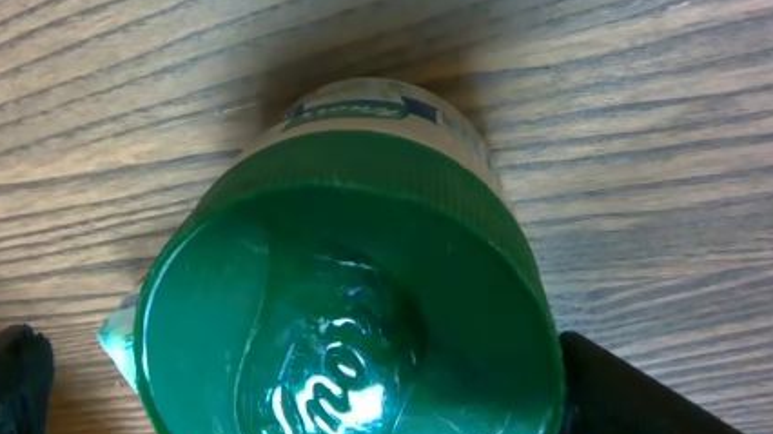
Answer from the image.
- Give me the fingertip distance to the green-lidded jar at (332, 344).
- About 10 mm from the green-lidded jar.
